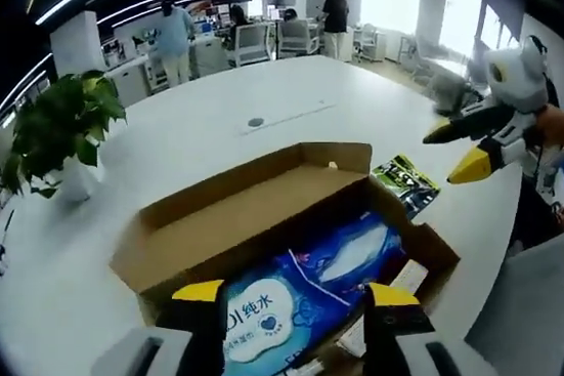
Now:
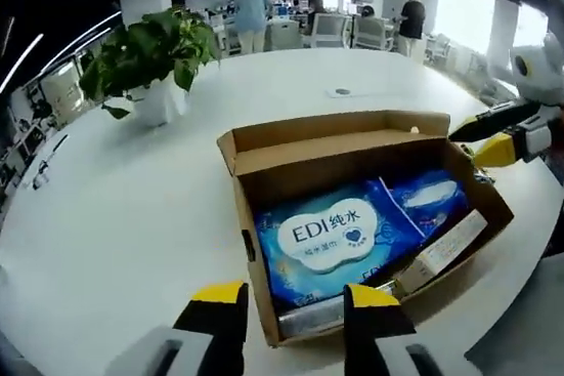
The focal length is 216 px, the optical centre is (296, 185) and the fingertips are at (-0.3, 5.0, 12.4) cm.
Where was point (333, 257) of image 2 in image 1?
[253, 347]
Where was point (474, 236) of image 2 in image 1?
[414, 289]
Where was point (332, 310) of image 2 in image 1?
out of view
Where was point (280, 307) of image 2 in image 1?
out of view
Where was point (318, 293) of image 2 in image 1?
out of view
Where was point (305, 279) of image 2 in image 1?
[233, 368]
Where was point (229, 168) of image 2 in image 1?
[131, 287]
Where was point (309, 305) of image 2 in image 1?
out of view
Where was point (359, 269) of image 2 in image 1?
[282, 355]
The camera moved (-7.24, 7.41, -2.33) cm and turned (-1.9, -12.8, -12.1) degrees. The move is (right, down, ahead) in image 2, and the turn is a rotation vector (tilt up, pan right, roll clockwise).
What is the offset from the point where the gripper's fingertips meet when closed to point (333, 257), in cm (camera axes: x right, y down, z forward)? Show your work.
Match in image 1: (253, 347)
Lens distortion: too large to triangulate
Depth ~ 20.2 cm
Right of the camera ~ 3.6 cm
Down from the camera ~ 7.0 cm
Offset = (right, down, depth) - fingertips = (3.6, 7.0, 20.2) - (-0.3, 5.0, 12.4) = (3.9, 2.0, 7.8) cm
Between the fingers? no
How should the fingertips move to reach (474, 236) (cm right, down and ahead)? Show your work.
Match in image 1: (414, 289)
Lens distortion: too large to triangulate
Depth ~ 17.4 cm
Right of the camera ~ 19.7 cm
Down from the camera ~ 5.6 cm
Offset = (right, down, depth) - fingertips = (19.7, 5.6, 17.4) - (-0.3, 5.0, 12.4) = (20.0, 0.6, 5.0) cm
Between the fingers? no
